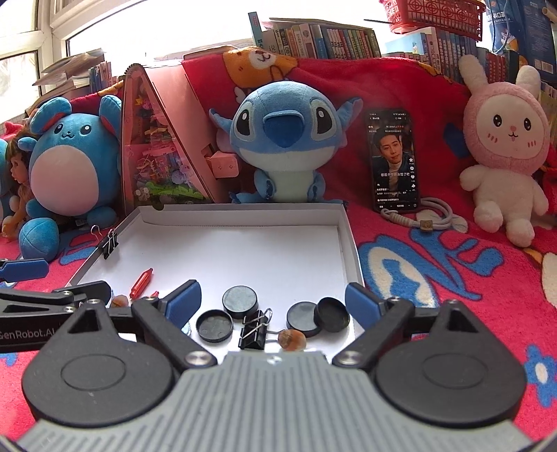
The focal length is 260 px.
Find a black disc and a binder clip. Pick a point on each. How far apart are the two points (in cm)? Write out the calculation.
Black disc: at (240, 301), depth ~ 23.2 cm
Binder clip: at (254, 329), depth ~ 19.5 cm
Offset in the image plane ~ 2.0 cm
Depth offset = 23.2 - 19.5 = 3.7 cm
Distance = sqrt(offset in the image plane**2 + depth offset**2) = sqrt(2.0**2 + 3.7**2) = 4.2 cm
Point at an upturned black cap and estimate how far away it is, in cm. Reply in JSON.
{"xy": [213, 325], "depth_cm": 21.5}
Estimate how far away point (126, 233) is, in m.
0.32
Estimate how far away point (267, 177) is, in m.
0.34
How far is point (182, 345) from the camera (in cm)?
6.0
